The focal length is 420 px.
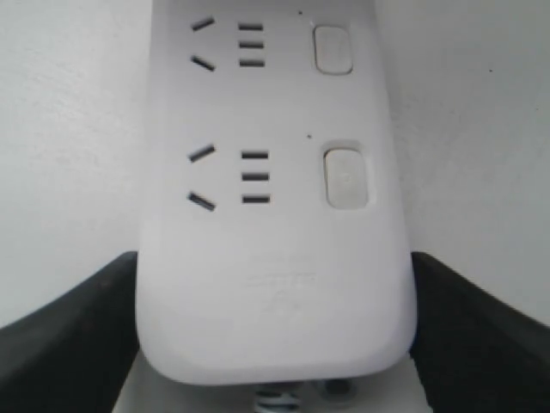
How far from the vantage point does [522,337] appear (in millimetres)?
74

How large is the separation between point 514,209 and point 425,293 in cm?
6.8

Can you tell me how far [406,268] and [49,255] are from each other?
10.3 centimetres

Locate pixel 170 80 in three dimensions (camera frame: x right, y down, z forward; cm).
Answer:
(-2.8, -2.9, 11.6)

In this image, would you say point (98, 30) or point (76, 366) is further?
point (98, 30)

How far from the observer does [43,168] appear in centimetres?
13.6

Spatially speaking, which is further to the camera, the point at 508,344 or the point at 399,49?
the point at 399,49

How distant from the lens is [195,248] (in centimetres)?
10.1

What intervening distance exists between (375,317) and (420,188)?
62 millimetres

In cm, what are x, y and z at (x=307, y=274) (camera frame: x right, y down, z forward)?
(0.8, 2.1, 10.2)

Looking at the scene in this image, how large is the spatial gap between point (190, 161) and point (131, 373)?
0.062m

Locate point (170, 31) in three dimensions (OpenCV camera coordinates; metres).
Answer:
(-0.029, -0.044, 0.121)

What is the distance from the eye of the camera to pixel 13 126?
0.458 ft

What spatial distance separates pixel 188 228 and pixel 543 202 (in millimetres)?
127

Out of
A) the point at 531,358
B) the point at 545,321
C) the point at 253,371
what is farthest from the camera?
the point at 545,321

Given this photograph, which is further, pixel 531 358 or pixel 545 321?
pixel 545 321

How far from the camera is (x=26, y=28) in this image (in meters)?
0.151

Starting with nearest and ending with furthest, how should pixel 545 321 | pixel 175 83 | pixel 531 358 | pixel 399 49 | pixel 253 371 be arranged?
pixel 531 358 → pixel 253 371 → pixel 175 83 → pixel 545 321 → pixel 399 49

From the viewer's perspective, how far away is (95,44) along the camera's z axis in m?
0.152

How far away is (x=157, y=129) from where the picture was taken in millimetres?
113

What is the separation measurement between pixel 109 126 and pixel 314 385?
0.104 meters

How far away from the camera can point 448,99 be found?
0.530 feet

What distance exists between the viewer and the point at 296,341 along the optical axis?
0.097 meters
